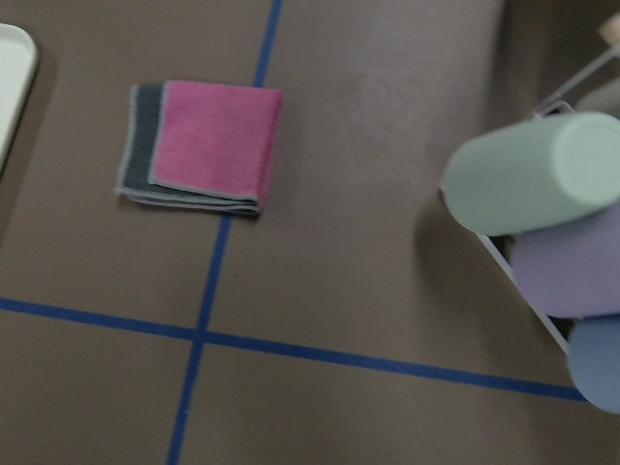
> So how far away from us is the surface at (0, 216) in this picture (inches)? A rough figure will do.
Roughly 16 inches from the viewpoint.
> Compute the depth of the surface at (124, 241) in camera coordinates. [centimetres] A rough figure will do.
Approximately 40 centimetres.
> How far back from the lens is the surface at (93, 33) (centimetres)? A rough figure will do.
Maybe 44 centimetres.
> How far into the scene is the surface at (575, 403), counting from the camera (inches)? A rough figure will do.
Maybe 15 inches.
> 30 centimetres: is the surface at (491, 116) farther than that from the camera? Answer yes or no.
Yes.
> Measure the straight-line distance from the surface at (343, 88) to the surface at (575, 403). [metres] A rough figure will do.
Around 0.34 metres.
